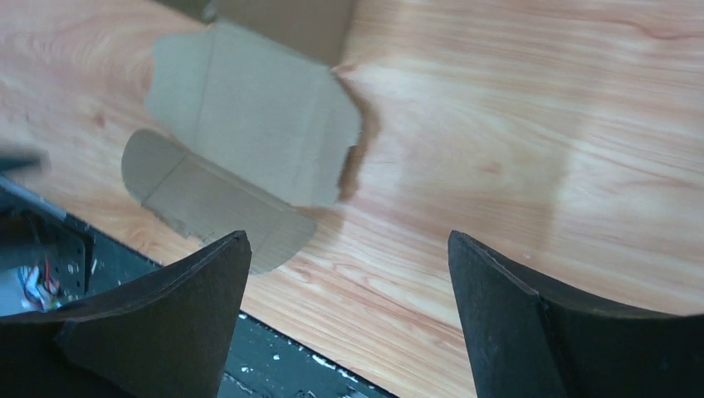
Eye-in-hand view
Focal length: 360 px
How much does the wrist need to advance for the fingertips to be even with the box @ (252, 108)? about 14 cm
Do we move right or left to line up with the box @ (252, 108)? left
